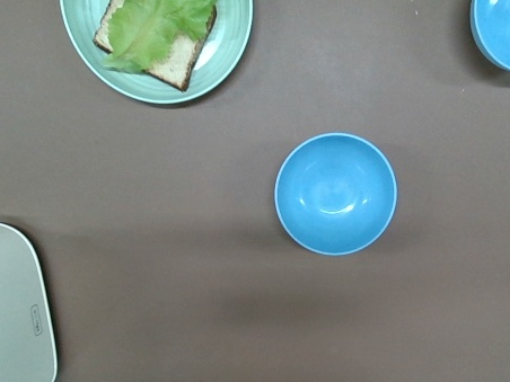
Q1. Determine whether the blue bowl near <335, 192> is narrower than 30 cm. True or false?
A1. true

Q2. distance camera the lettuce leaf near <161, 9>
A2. 44.6 cm

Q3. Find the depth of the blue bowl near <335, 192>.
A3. 51.3 cm

